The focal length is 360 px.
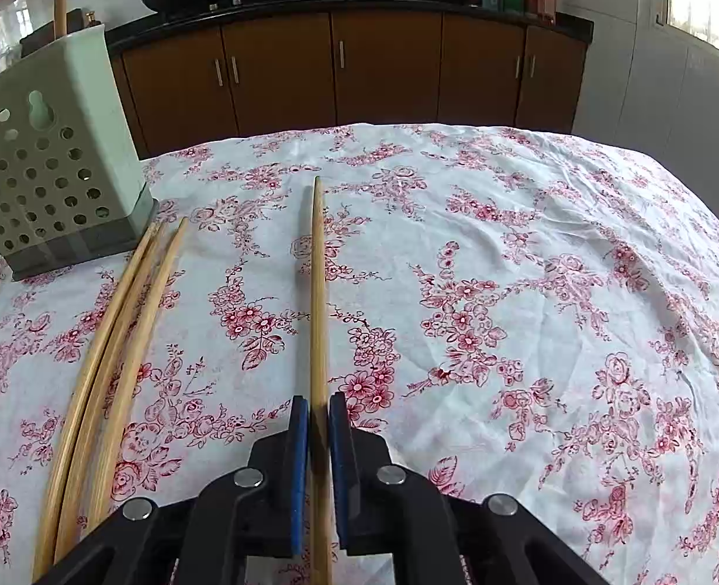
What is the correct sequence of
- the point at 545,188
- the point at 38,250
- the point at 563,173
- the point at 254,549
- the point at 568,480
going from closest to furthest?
the point at 254,549
the point at 568,480
the point at 38,250
the point at 545,188
the point at 563,173

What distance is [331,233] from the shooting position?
0.202 metres

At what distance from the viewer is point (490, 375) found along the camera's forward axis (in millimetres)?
137

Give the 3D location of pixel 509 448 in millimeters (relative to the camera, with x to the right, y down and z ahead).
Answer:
(56, 55, 115)

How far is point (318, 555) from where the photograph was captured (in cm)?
8.9

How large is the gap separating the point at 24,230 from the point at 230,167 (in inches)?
6.55

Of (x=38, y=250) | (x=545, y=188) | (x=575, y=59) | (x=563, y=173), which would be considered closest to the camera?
(x=38, y=250)

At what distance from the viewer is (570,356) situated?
14.3 centimetres

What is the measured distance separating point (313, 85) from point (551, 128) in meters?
1.097

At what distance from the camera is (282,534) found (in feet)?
0.201

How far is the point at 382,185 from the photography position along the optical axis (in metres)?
0.242

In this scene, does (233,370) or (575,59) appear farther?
(575,59)

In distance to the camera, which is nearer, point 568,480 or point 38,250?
point 568,480

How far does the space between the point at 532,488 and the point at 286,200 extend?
207mm

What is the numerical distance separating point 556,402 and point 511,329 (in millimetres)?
40

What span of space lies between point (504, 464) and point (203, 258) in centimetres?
17.7

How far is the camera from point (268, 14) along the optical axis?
3.009 ft

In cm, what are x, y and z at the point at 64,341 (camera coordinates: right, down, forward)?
(-15.4, 2.3, 14.1)

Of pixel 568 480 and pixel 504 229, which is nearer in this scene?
pixel 568 480

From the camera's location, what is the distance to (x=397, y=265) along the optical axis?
184mm

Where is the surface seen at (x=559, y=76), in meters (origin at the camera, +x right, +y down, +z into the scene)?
(0.909, -0.957, 1.209)

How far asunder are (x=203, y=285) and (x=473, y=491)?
0.504ft

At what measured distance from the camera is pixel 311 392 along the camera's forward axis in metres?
0.128
